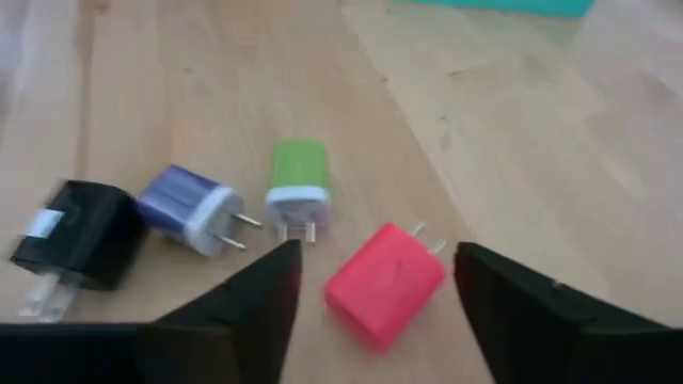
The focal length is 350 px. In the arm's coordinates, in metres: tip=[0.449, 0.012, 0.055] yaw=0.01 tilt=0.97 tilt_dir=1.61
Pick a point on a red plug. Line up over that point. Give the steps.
Red plug: pixel (384, 285)
Going straight down, the gripper lands at: (374, 278)
Error right in the picture ≈ 0.004 m
Error up in the picture ≈ -0.003 m
Picture right, in the arm's axes = (cos(yaw), sin(yaw)) = (cos(0.01), sin(0.01)) = (1.000, 0.010)
Picture up, in the arm's axes = (-sin(yaw), cos(yaw)) = (-0.010, 1.000)
Move = error right * picture right + error up * picture up = 0.004 * (1.000, 0.010) + (-0.003) * (-0.010, 1.000) = (0.004, -0.003) m
New position = tip + move = (0.449, 0.012) + (0.004, -0.003) = (0.453, 0.009) m
Length of the move = sqrt(0.004^2 + (-0.003)^2) = 0.005 m
Lined up already (within 0.02 m)? 0.005 < 0.02, so yes
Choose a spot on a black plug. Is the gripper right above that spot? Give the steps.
Black plug: pixel (78, 237)
Going straight down, the gripper lands at: (374, 278)
Error right in the picture ≈ -0.117 m
Error up in the picture ≈ 0.014 m
Picture right, in the arm's axes = (cos(yaw), sin(yaw)) = (cos(0.01), sin(0.01)) = (1.000, 0.010)
Picture up, in the arm's axes = (-sin(yaw), cos(yaw)) = (-0.010, 1.000)
Move = error right * picture right + error up * picture up = -0.117 * (1.000, 0.010) + 0.014 * (-0.010, 1.000) = (-0.117, 0.013) m
New position = tip + move = (0.449, 0.012) + (-0.117, 0.013) = (0.332, 0.025) m
Length of the move = sqrt((-0.117)^2 + 0.013^2) = 0.118 m
Lined up (within 0.02 m)? 0.118 >= 0.02, so no
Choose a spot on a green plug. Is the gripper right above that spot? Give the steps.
Green plug: pixel (297, 181)
Going straight down, the gripper lands at: (374, 278)
Error right in the picture ≈ -0.033 m
Error up in the picture ≈ 0.043 m
Picture right, in the arm's axes = (cos(yaw), sin(yaw)) = (cos(0.01), sin(0.01)) = (1.000, 0.010)
Picture up, in the arm's axes = (-sin(yaw), cos(yaw)) = (-0.010, 1.000)
Move = error right * picture right + error up * picture up = -0.033 * (1.000, 0.010) + 0.043 * (-0.010, 1.000) = (-0.033, 0.043) m
New position = tip + move = (0.449, 0.012) + (-0.033, 0.043) = (0.416, 0.055) m
Length of the move = sqrt((-0.033)^2 + 0.043^2) = 0.054 m
Lined up (within 0.02 m)? 0.054 >= 0.02, so no
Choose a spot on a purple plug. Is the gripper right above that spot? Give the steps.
Purple plug: pixel (190, 208)
Going straight down, the gripper lands at: (374, 278)
Error right in the picture ≈ -0.077 m
Error up in the picture ≈ 0.030 m
Picture right, in the arm's axes = (cos(yaw), sin(yaw)) = (cos(0.01), sin(0.01)) = (1.000, 0.010)
Picture up, in the arm's axes = (-sin(yaw), cos(yaw)) = (-0.010, 1.000)
Move = error right * picture right + error up * picture up = -0.077 * (1.000, 0.010) + 0.030 * (-0.010, 1.000) = (-0.077, 0.029) m
New position = tip + move = (0.449, 0.012) + (-0.077, 0.029) = (0.372, 0.041) m
Length of the move = sqrt((-0.077)^2 + 0.029^2) = 0.082 m
Lined up (within 0.02 m)? 0.082 >= 0.02, so no
